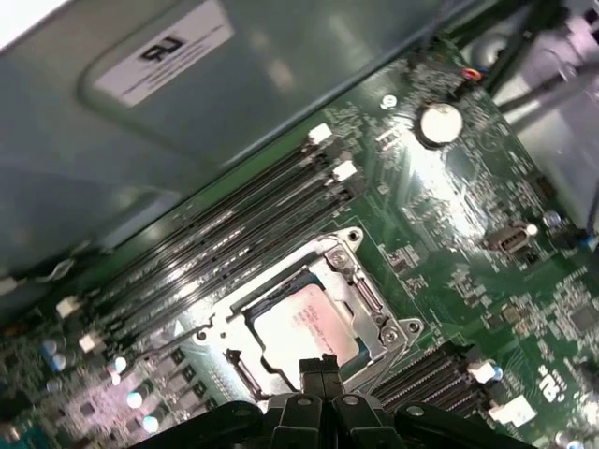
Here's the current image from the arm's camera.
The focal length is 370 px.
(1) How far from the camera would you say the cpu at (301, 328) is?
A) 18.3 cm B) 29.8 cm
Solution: A
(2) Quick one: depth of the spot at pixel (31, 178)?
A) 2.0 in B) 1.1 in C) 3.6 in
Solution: C
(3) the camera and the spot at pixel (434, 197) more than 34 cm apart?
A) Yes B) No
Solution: B
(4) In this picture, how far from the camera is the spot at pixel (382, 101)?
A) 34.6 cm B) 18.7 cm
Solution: B
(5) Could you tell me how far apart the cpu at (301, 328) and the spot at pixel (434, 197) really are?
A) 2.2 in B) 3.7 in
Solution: B
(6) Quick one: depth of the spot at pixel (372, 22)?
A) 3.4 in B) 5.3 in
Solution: B
